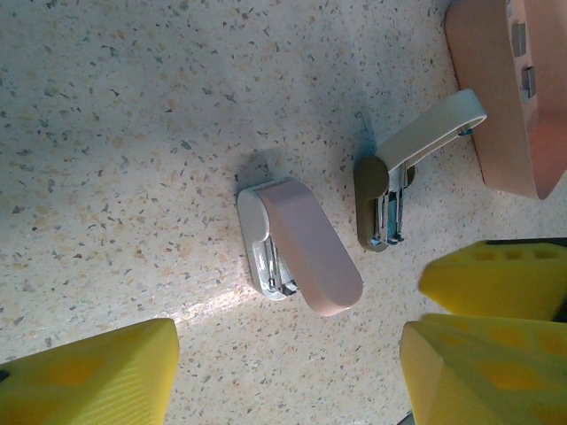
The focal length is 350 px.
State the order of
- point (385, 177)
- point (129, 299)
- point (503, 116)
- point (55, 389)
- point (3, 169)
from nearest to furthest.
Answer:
point (55, 389), point (3, 169), point (129, 299), point (385, 177), point (503, 116)

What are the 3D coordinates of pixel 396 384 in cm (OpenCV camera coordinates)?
(9.3, 14.2, 28.2)

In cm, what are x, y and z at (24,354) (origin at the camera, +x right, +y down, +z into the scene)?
(-10.0, 5.5, 13.1)

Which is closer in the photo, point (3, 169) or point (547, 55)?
point (3, 169)

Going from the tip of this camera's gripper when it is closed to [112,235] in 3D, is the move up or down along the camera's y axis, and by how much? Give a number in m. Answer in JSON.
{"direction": "up", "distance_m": 0.025}

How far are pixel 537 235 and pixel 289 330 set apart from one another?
0.361 meters

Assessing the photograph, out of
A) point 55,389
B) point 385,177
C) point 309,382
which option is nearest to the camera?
point 55,389

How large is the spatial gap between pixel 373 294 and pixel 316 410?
0.286 feet

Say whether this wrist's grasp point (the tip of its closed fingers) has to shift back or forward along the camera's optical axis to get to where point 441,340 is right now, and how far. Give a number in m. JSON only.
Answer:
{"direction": "back", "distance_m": 0.017}

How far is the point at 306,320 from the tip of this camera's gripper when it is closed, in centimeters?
12.5

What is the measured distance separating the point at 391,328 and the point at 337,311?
0.148m

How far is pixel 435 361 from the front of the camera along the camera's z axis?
7.3 centimetres

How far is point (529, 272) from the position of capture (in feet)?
0.479

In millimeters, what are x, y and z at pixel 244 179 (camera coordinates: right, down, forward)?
(-19, -16, 174)

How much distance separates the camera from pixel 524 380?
0.067 meters

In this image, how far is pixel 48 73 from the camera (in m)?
0.122

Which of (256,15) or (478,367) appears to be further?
(256,15)

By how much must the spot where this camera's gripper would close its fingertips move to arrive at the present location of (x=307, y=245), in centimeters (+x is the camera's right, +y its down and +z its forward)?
(0.9, -2.0, 5.5)

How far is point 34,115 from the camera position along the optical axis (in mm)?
122

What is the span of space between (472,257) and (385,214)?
0.059 m

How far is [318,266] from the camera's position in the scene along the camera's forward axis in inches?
5.66

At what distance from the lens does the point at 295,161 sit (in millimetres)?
189

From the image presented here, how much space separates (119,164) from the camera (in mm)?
140

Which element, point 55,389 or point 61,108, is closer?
point 55,389

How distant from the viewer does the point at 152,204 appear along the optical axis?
0.150 m

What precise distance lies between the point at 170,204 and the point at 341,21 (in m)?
0.139

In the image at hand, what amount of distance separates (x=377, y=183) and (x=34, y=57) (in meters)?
0.169
